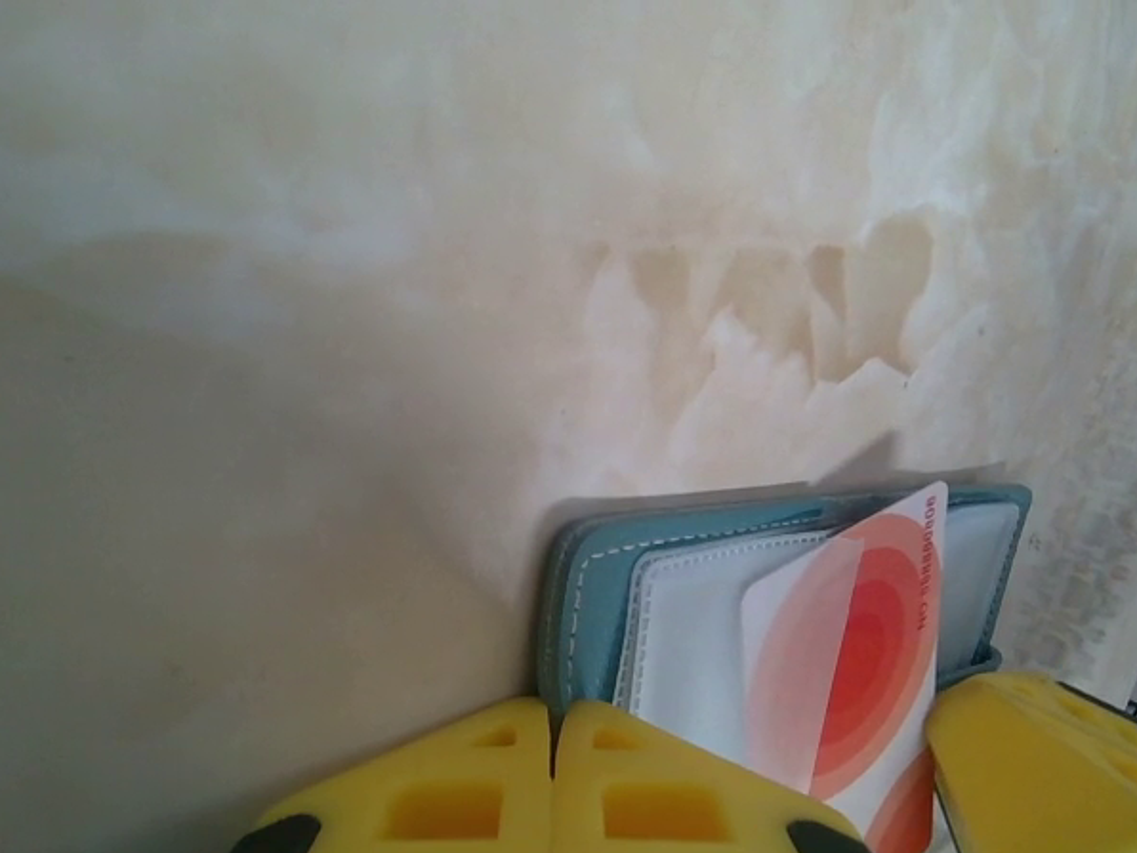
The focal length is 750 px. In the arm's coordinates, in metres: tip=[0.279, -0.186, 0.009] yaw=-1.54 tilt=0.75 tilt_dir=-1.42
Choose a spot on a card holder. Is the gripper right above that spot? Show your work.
Card holder: pixel (588, 592)
Going straight down, the gripper lands at: (544, 732)
Error right in the picture ≈ 0.003 m
Error up in the picture ≈ 0.021 m
Picture right, in the arm's axes = (cos(yaw), sin(yaw)) = (cos(-1.54), sin(-1.54)) = (0.031, -1.000)
Picture up, in the arm's axes = (-sin(yaw), cos(yaw)) = (1.000, 0.031)
Move = error right × picture right + error up × picture up = 0.003 × (0.031, -1.000) + 0.021 × (1.000, 0.031) = (0.021, -0.002) m
Goal = tip + move = (0.279, -0.186) + (0.021, -0.002) = (0.300, -0.188) m
Distance to move = √(0.021² + (-0.002)²) = 0.021 m
Lined up (within 0.02 m)? 0.021 ≥ 0.02, so no
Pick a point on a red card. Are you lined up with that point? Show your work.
Red card: pixel (865, 640)
Going straight down, the gripper lands at: (544, 732)
Error right in the picture ≈ 0.061 m
Error up in the picture ≈ -0.009 m, ignoring height (the point only appears above the landing spot because of the viewpoint)
Picture right, in the arm's axes = (cos(yaw), sin(yaw)) = (cos(-1.54), sin(-1.54)) = (0.031, -1.000)
Picture up, in the arm's axes = (-sin(yaw), cos(yaw)) = (1.000, 0.031)
Move = error right × picture right + error up × picture up = 0.061 × (0.031, -1.000) + (-0.009) × (1.000, 0.031) = (-0.007, -0.061) m
Goal = tip + move = (0.279, -0.186) + (-0.007, -0.061) = (0.272, -0.247) m
Distance to move = √((-0.007)² + (-0.061)²) = 0.061 m
Lined up (within 0.02 m)? 0.061 ≥ 0.02, so no
